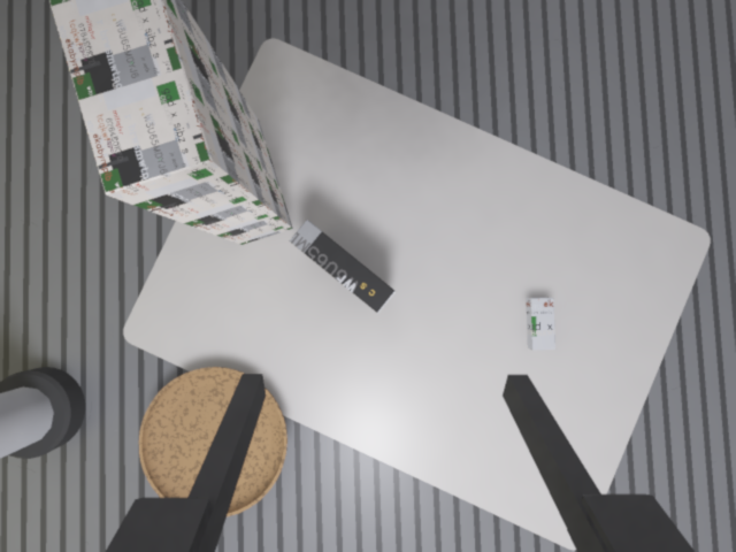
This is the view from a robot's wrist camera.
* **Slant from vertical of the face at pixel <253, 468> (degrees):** 88
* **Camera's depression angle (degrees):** 87
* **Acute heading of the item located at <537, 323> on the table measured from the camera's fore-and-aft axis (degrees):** 1
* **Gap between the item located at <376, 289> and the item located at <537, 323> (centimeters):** 14.9
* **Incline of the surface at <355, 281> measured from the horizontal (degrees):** 0
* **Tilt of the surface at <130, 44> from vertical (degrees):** 90
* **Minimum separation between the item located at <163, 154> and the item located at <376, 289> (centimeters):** 2.5
